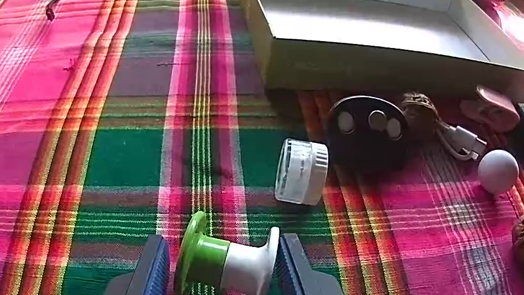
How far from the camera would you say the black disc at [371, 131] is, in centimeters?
Roughly 16.5 centimeters from the viewpoint.
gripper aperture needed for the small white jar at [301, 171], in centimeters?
Looks like 2.1 centimeters.
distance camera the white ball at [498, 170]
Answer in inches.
The white ball at [498, 170] sits about 6.1 inches away.
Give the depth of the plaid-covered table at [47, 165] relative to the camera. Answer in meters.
0.166 meters.
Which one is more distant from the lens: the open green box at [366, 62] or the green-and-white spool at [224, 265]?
I'd go with the open green box.
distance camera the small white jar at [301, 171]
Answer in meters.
I'd say 0.142 meters.
